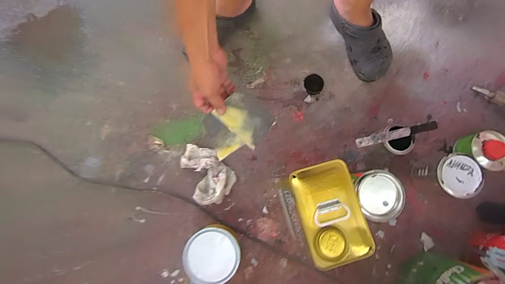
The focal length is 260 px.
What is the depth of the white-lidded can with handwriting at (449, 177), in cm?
64.8
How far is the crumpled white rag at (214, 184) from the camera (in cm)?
67.5
